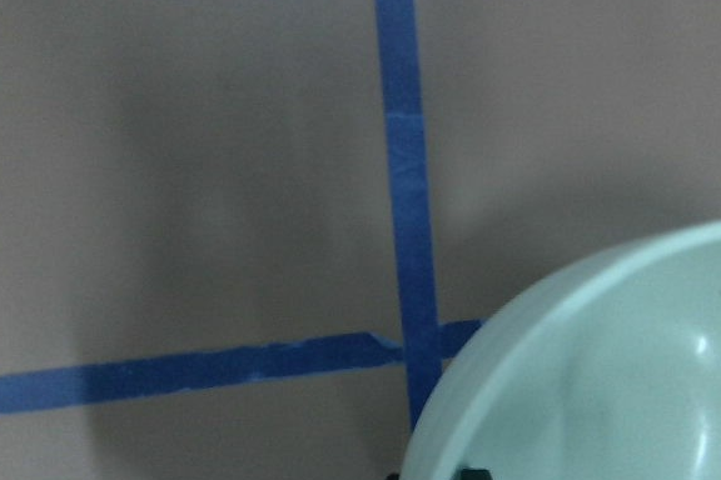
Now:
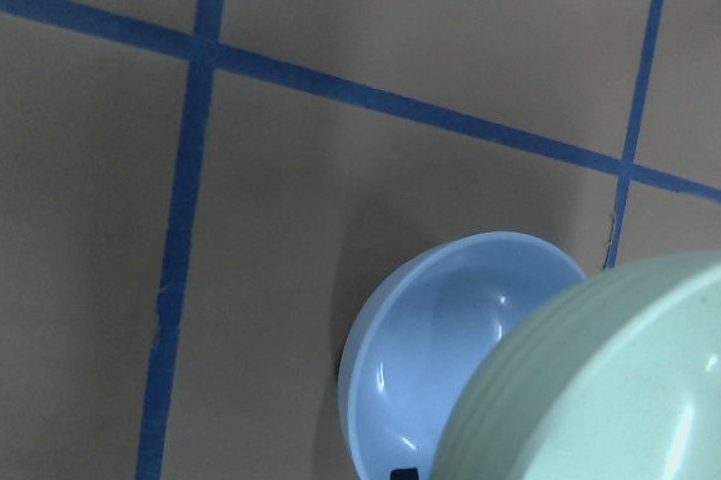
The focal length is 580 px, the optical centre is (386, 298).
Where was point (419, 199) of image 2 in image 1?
out of view
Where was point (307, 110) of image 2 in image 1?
out of view
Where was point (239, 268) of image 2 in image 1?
out of view
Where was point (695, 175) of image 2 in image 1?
out of view
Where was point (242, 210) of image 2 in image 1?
out of view
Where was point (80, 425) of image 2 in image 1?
out of view
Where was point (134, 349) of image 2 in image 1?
out of view
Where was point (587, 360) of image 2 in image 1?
moved
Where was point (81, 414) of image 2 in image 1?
out of view
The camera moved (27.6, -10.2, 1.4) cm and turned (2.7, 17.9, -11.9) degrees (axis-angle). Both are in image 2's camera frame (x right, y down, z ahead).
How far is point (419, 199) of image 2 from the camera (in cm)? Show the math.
Match in image 1: out of view, so can't triangulate
Depth by eye ~ 28.1 cm
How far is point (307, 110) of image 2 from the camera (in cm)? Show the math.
Match in image 1: out of view, so can't triangulate
Depth by eye ~ 24.9 cm
